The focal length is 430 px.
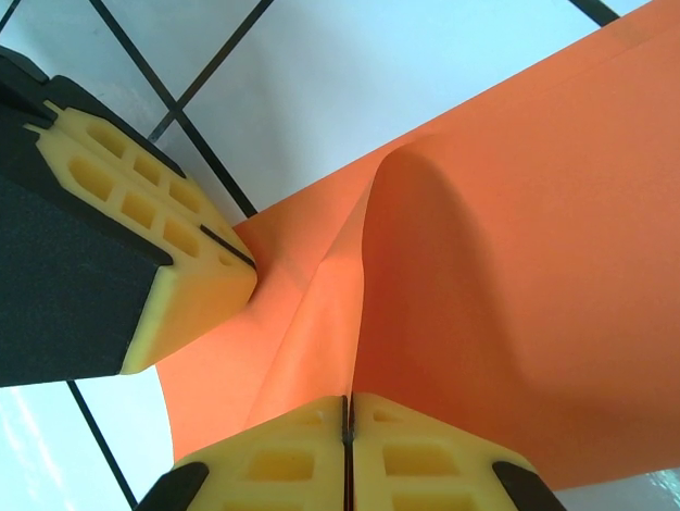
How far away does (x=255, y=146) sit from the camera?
133 mm

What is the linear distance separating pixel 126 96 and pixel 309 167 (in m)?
0.08

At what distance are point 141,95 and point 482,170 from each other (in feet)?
0.40

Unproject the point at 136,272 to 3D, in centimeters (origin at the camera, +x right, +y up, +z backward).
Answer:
(-4.2, -0.3, -8.7)

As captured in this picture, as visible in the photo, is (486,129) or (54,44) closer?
(486,129)

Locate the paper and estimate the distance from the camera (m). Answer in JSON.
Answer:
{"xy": [537, 268], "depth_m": 0.100}

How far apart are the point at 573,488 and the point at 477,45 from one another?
0.360ft

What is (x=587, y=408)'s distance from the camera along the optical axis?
96 millimetres

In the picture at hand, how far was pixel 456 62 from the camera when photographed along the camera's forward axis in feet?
0.36

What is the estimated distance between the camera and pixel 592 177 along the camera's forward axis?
98 mm

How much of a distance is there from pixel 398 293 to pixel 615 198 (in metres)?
0.06

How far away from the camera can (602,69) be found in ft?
0.32

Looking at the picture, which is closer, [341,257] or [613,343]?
[613,343]

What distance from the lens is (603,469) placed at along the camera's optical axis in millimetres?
95

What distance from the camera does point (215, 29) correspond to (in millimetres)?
140

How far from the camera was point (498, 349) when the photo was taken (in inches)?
4.05

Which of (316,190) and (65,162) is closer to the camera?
(65,162)

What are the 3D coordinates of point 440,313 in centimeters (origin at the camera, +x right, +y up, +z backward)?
(2.5, -1.5, -10.9)
